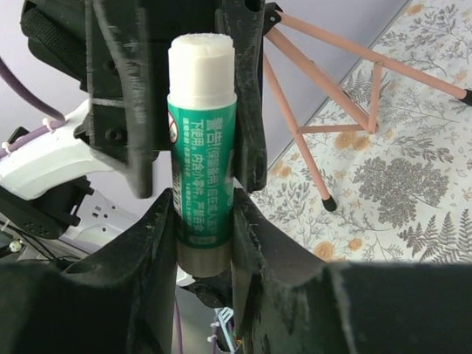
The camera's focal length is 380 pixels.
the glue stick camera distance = 0.10 meters
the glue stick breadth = 0.02 meters
